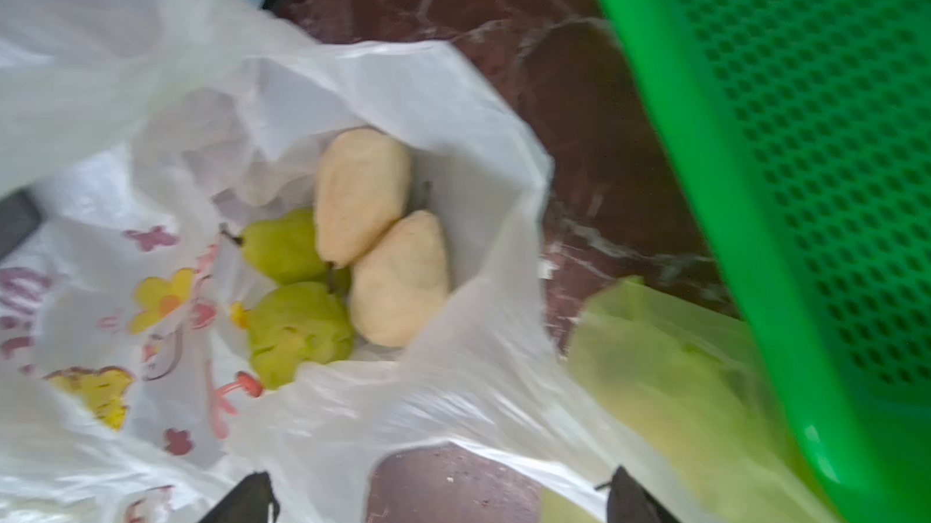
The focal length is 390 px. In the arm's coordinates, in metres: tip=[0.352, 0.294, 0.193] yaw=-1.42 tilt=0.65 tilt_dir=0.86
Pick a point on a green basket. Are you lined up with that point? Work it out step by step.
Green basket: pixel (816, 34)
Where the gripper would land if lowered vertically: (562, 355)
Error right in the picture ≈ 0.125 m
Error up in the picture ≈ 0.164 m
Picture right, in the arm's axes = (cos(yaw), sin(yaw)) = (cos(-1.42), sin(-1.42)) = (0.150, -0.989)
Picture up, in the arm's axes = (-sin(yaw), cos(yaw)) = (0.989, 0.150)
Move = error right × picture right + error up × picture up = 0.125 × (0.150, -0.989) + 0.164 × (0.989, 0.150) = (0.181, -0.099) m
Target = tip + move = (0.352, 0.294) + (0.181, -0.099) = (0.533, 0.195) m
Distance to move = √(0.181² + (-0.099)²) = 0.206 m
Lined up (within 0.02 m)? 0.206 ≥ 0.02, so no
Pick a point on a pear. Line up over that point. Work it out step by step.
Pear: pixel (402, 277)
Where the gripper would land if lowered vertically: (562, 355)
Error right in the picture ≈ -0.087 m
Error up in the picture ≈ 0.048 m
Picture right, in the arm's axes = (cos(yaw), sin(yaw)) = (cos(-1.42), sin(-1.42)) = (0.150, -0.989)
Picture up, in the arm's axes = (-sin(yaw), cos(yaw)) = (0.989, 0.150)
Move = error right × picture right + error up × picture up = -0.087 × (0.150, -0.989) + 0.048 × (0.989, 0.150) = (0.034, 0.093) m
Target = tip + move = (0.352, 0.294) + (0.034, 0.093) = (0.386, 0.387) m
Distance to move = √(0.034² + 0.093²) = 0.099 m
Lined up already (within 0.02 m)? 0.099 ≥ 0.02, so no
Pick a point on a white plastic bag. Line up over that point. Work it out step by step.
White plastic bag: pixel (110, 292)
Where the gripper would land if lowered vertically: (562, 355)
Error right in the picture ≈ -0.170 m
Error up in the picture ≈ 0.041 m
Picture right, in the arm's axes = (cos(yaw), sin(yaw)) = (cos(-1.42), sin(-1.42)) = (0.150, -0.989)
Picture up, in the arm's axes = (-sin(yaw), cos(yaw)) = (0.989, 0.150)
Move = error right × picture right + error up × picture up = -0.170 × (0.150, -0.989) + 0.041 × (0.989, 0.150) = (0.015, 0.174) m
Target = tip + move = (0.352, 0.294) + (0.015, 0.174) = (0.367, 0.468) m
Distance to move = √(0.015² + 0.174²) = 0.175 m
Lined up already (within 0.02 m)? 0.175 ≥ 0.02, so no
